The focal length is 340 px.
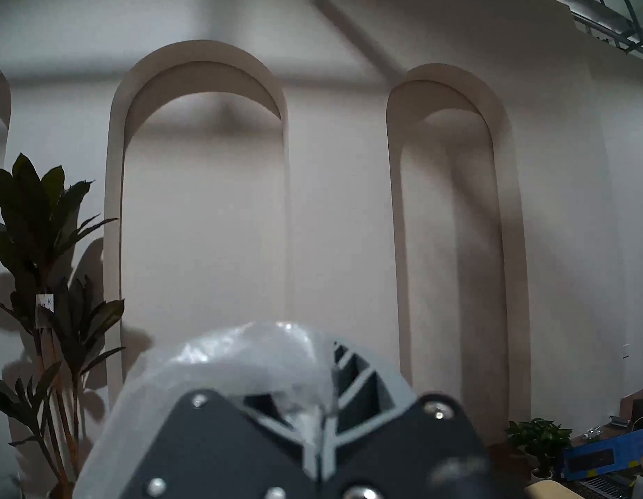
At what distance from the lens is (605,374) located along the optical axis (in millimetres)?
1847

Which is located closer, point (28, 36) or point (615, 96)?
point (28, 36)

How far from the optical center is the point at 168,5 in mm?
1443

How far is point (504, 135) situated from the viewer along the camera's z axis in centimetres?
187.0

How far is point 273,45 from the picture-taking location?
1542 mm

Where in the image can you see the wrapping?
(245, 356)

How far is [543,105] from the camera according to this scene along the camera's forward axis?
6.174 feet

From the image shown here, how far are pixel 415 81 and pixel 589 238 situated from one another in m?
1.416

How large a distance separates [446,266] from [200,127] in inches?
59.14

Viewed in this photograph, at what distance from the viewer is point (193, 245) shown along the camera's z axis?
159.1 cm

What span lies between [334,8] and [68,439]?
2.319 m

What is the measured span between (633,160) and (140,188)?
346.8 cm

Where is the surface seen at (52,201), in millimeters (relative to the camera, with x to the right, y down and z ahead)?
(-951, -166, 1076)

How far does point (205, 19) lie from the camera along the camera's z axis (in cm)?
147.8

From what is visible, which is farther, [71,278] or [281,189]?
[281,189]

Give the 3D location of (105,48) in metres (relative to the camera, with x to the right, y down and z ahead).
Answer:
(-0.998, -0.928, 1.367)

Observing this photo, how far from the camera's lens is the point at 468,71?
1.778 m

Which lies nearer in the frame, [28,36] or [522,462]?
[28,36]
